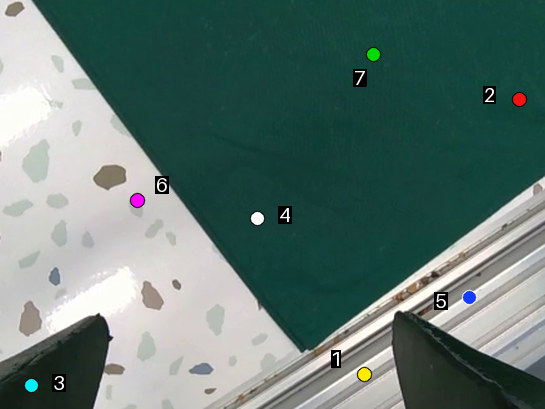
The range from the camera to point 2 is 34.3 cm.
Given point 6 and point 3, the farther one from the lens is point 6.
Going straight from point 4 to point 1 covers 14.6 cm.
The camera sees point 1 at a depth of 35.4 cm.
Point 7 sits 31.6 cm from the camera.
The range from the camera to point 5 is 36.3 cm.
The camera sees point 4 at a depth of 31.7 cm.
